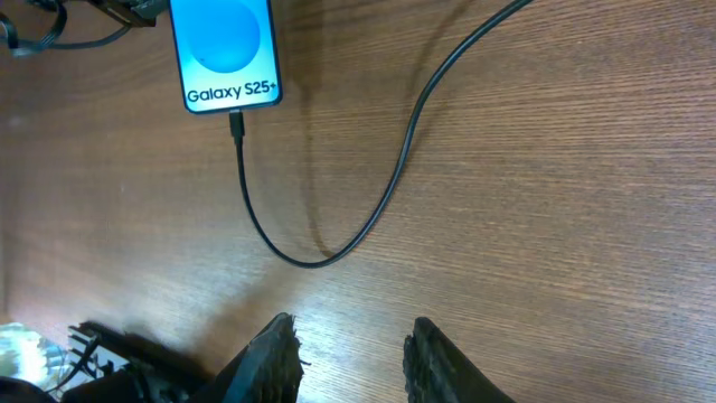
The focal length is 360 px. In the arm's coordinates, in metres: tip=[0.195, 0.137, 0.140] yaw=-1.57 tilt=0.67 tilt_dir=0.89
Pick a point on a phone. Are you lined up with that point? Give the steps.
Phone: pixel (225, 38)
Where the gripper would land if lowered vertically: (485, 253)
Offset right in the image: about -0.173 m
Offset up in the image: about 0.148 m
Image right, in the arm's axes = (cos(yaw), sin(yaw)) = (cos(-1.57), sin(-1.57)) = (0.001, -1.000)
Image up, in the arm's axes = (-sin(yaw), cos(yaw)) = (1.000, 0.001)
Move = offset right * image right + offset up * image up = -0.173 * (0.001, -1.000) + 0.148 * (1.000, 0.001) = (0.148, 0.173) m
Target = tip + move = (0.195, 0.137) + (0.148, 0.173) = (0.343, 0.310) m
Length of the move = sqrt(0.148^2 + 0.173^2) = 0.228 m
Lined up (within 0.02 m)? 0.228 >= 0.02, so no
